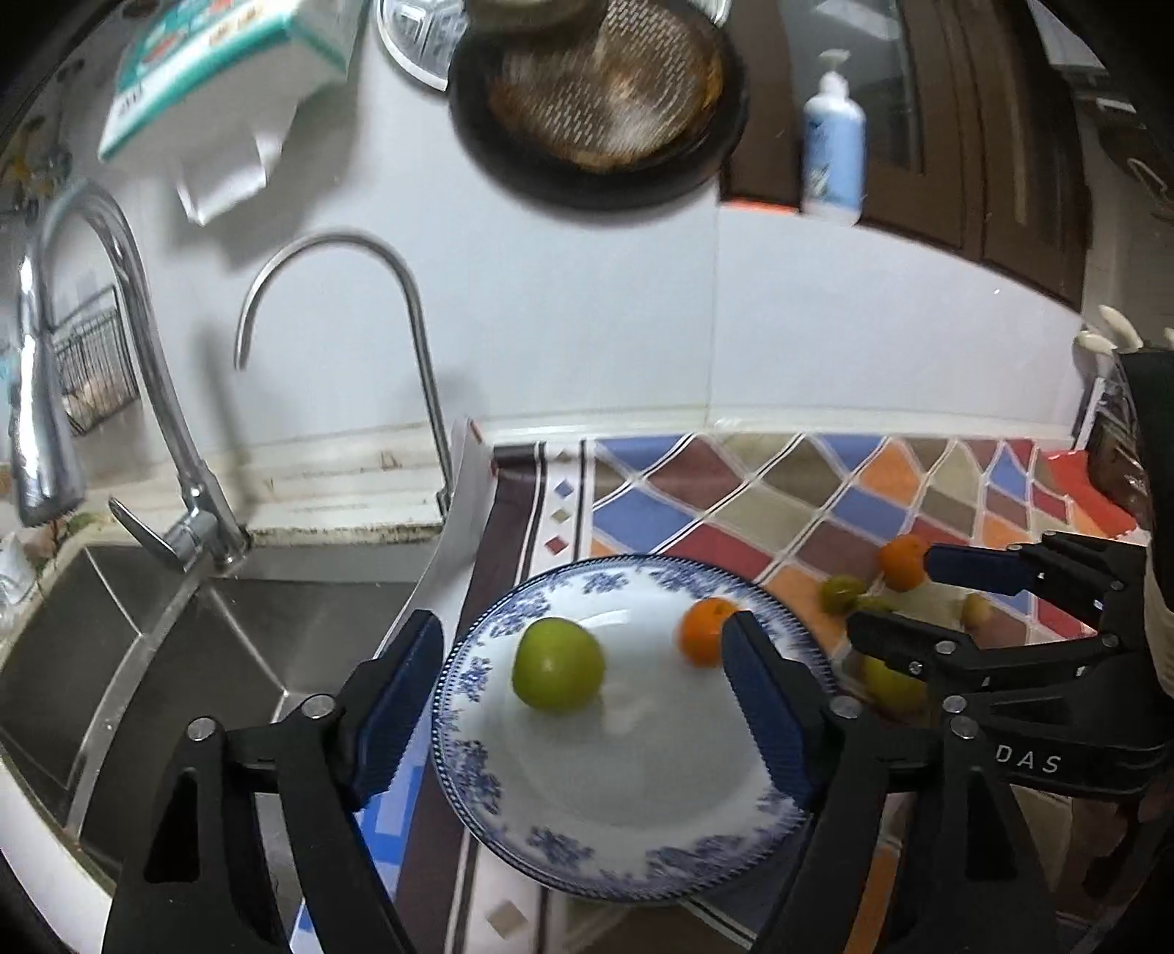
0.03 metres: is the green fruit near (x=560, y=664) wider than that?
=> Yes
